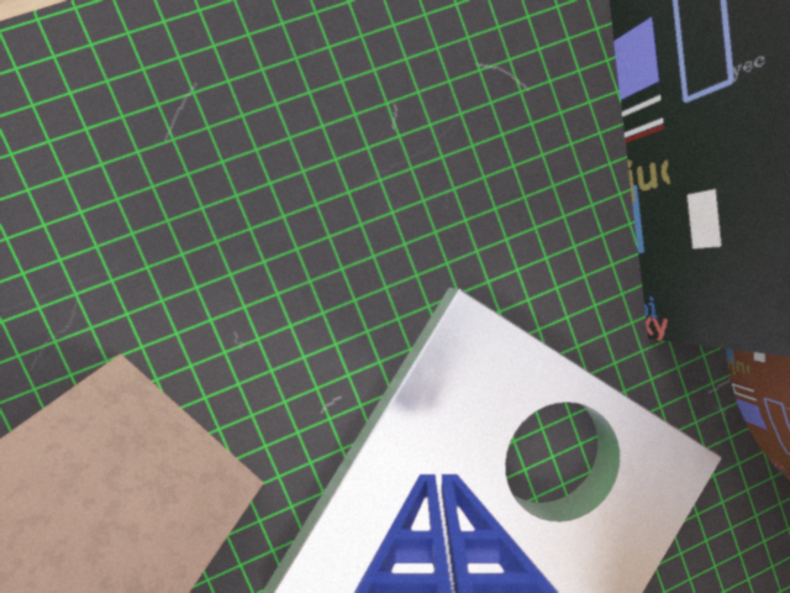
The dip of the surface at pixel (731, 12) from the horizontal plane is 79°.
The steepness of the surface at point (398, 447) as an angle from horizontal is 0°.
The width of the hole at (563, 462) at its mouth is 0.036 meters.
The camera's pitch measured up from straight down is 8°.
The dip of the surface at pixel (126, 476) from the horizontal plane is 55°.
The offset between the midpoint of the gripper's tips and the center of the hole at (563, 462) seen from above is 0.043 meters.
